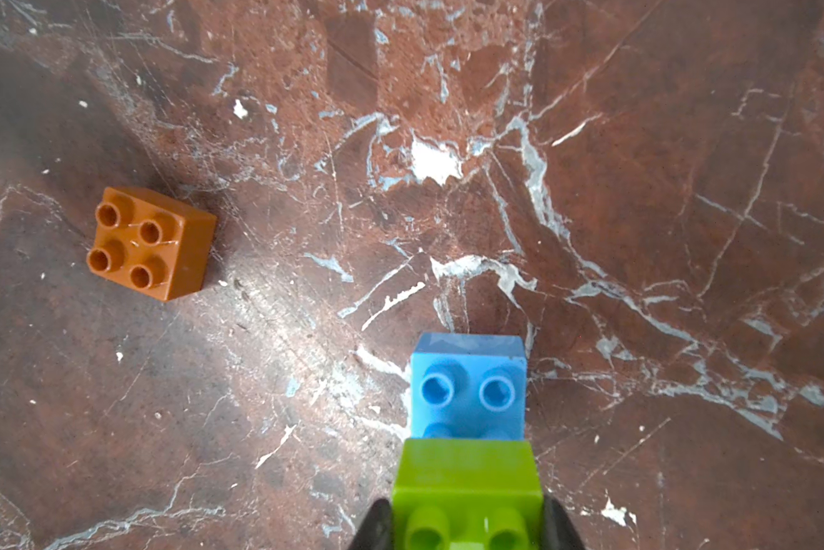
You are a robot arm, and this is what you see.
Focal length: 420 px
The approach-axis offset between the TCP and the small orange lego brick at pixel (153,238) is 8 centimeters.
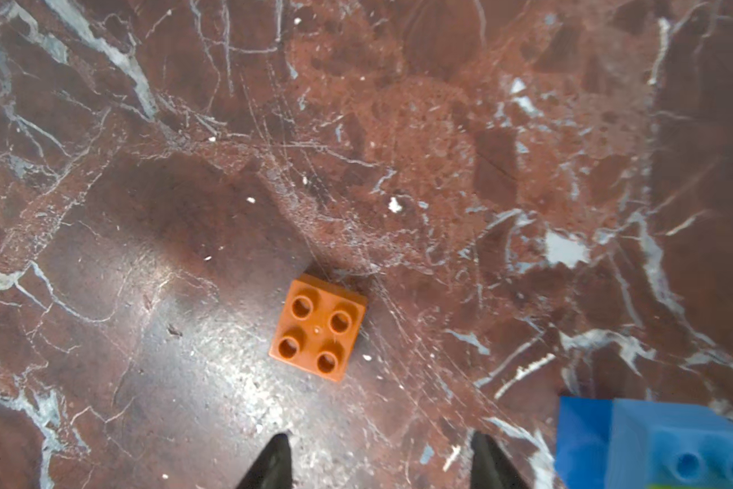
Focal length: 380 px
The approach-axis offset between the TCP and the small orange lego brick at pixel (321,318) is 6 centimeters.
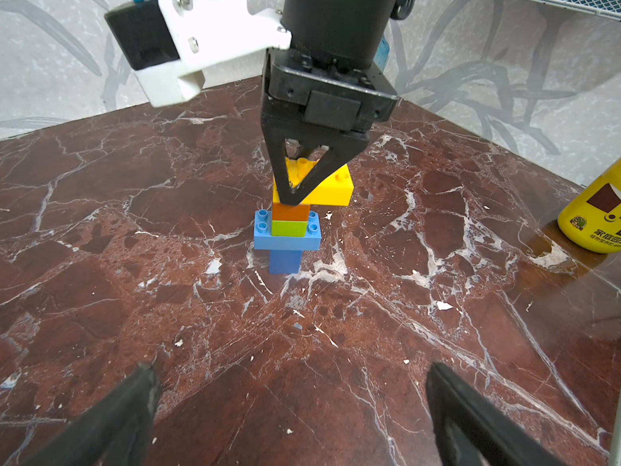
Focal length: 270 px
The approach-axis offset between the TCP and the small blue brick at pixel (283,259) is 17 centimeters.
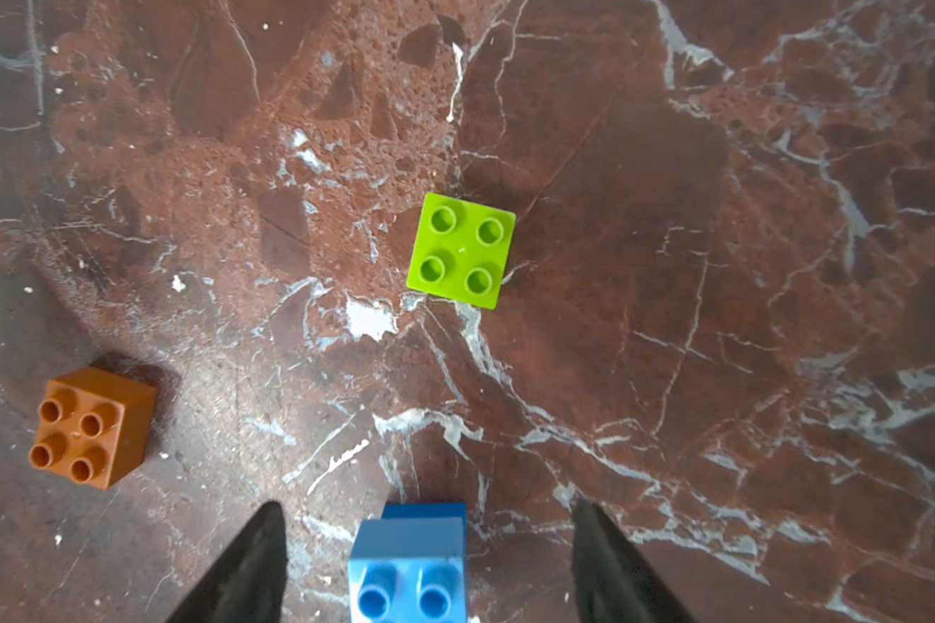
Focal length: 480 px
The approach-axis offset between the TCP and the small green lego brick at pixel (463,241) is 9 centimeters.
